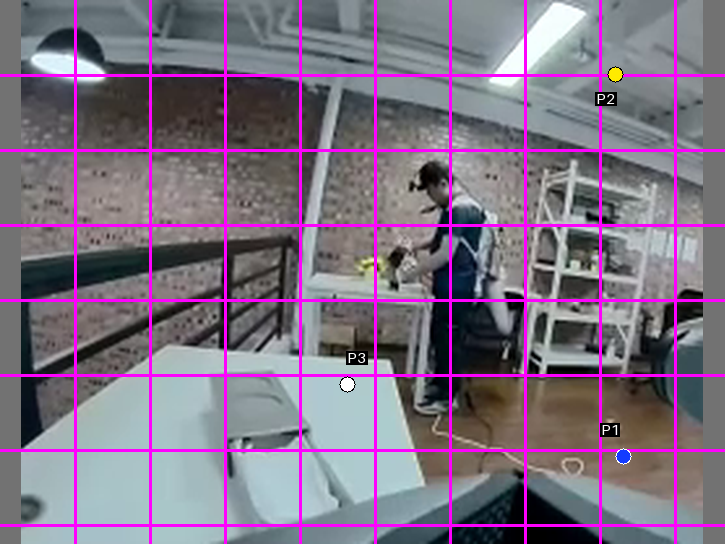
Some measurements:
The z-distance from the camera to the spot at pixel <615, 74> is 278 cm.
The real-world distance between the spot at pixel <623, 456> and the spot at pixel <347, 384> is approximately 190 cm.
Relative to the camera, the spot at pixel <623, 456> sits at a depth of 177 cm.
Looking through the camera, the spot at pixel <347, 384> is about 91 cm away.
